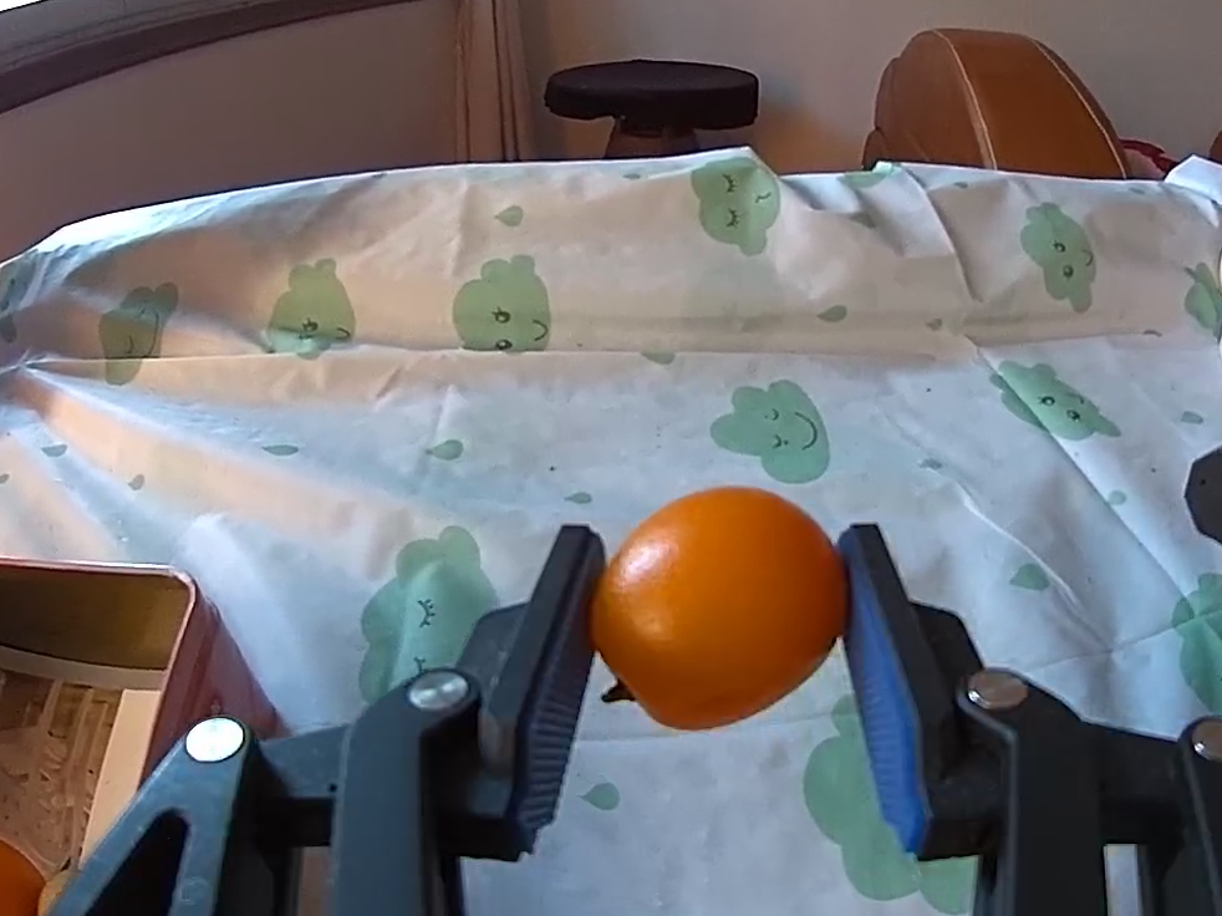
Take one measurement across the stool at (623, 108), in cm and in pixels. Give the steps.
Actual size ≈ 56.6 cm
Edge pixels: (548, 108), (757, 108)
Apparent size = 757 − 548 = 209 px
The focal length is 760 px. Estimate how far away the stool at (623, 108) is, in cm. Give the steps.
Depth = focal length × actual size / apparent size = 760 × 56.6 / 209 = 205.8 cm
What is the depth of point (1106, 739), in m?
0.070
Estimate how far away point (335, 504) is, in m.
0.228
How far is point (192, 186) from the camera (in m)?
1.173
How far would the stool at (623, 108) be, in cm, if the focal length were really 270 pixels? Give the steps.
Depth = focal length × actual size / apparent size = 270 × 56.6 / 209 = 73.1 cm
